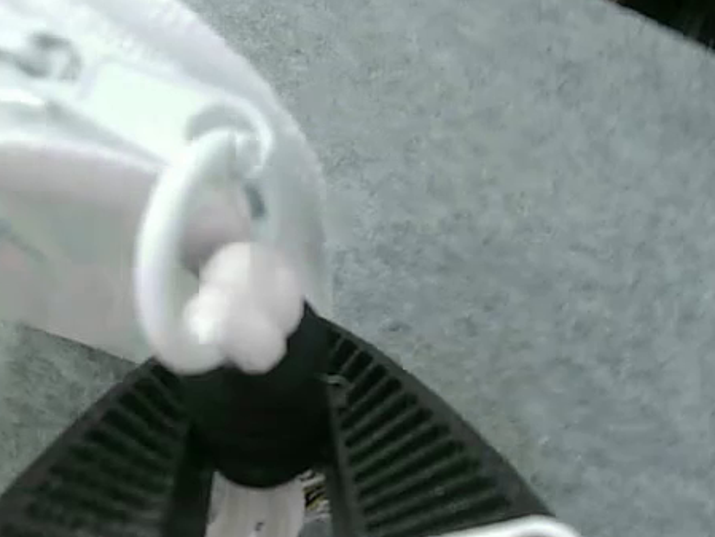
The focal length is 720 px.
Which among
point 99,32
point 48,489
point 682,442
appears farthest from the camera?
point 682,442

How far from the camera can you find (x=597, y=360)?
0.304 metres

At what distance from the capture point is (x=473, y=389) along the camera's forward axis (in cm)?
28.7

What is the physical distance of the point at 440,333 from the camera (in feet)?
0.977

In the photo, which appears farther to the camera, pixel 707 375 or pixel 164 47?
pixel 707 375

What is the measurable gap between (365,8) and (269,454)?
1.139 feet

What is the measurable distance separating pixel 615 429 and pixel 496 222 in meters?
0.102

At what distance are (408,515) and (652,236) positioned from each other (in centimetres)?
29.1

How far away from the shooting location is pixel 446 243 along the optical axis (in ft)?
1.066

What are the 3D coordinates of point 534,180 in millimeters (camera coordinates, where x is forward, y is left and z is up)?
(356, -86, 43)

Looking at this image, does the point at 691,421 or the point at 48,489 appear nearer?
the point at 48,489

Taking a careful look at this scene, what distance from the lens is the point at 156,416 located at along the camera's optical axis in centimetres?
10.7

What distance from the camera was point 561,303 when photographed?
1.041ft

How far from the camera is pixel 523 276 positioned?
0.322 meters

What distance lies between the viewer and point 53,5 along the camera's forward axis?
128mm

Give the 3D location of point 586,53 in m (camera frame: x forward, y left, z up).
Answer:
(0.419, -0.131, 0.124)

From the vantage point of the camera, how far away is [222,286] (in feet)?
0.364

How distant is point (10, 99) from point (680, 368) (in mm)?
279

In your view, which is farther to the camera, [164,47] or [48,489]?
[164,47]

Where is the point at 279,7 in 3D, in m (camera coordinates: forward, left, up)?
(0.400, 0.044, 0.147)

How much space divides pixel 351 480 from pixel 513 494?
0.021m

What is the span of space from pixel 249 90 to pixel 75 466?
0.071 m

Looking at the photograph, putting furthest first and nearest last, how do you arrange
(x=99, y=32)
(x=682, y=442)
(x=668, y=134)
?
(x=668, y=134)
(x=682, y=442)
(x=99, y=32)
